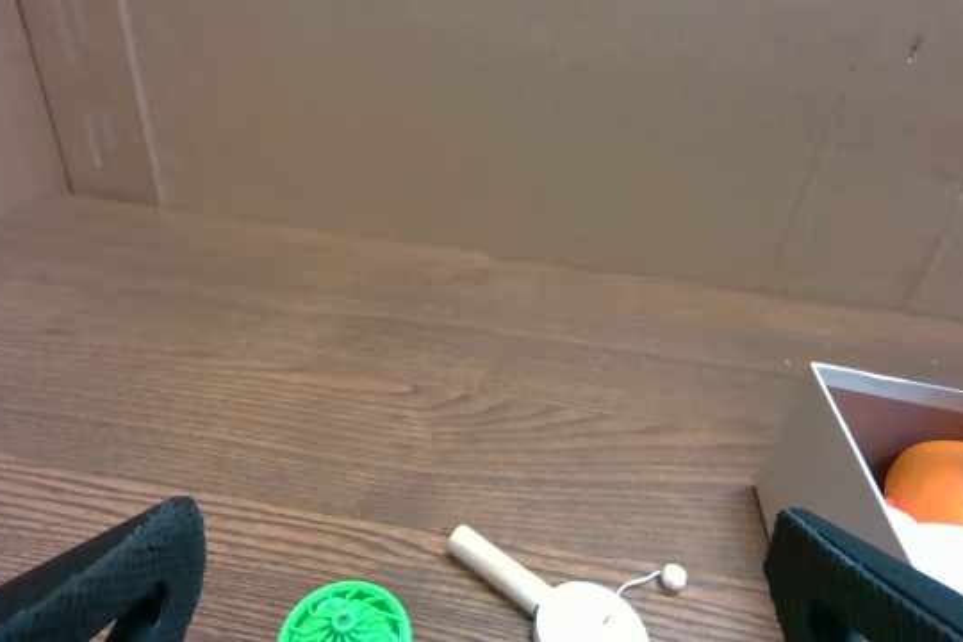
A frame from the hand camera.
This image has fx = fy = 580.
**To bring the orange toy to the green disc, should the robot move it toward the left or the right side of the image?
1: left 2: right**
1: left

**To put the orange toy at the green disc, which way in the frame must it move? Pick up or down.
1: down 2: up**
1: down

